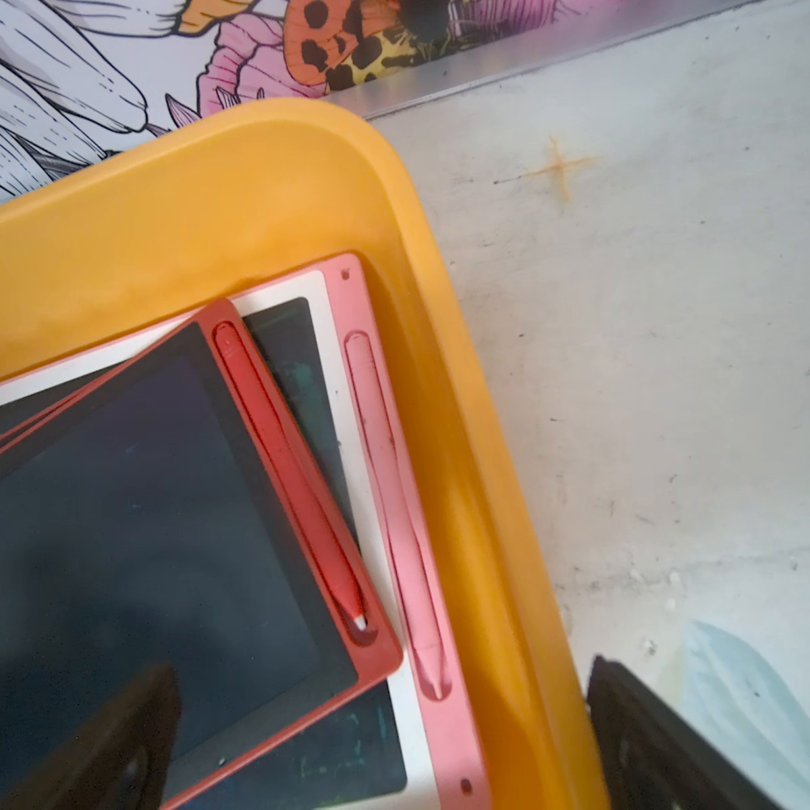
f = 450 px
Input: Coming at the stylus at (379, 434) from the side opposite the writing tablet at (59, 569): is that the left or right in the camera image?
Output: Right
Input: Which direction, right or left, should a viewer glance to move from the writing tablet at (59, 569) over to the stylus at (379, 434) in this picture?
Output: Right
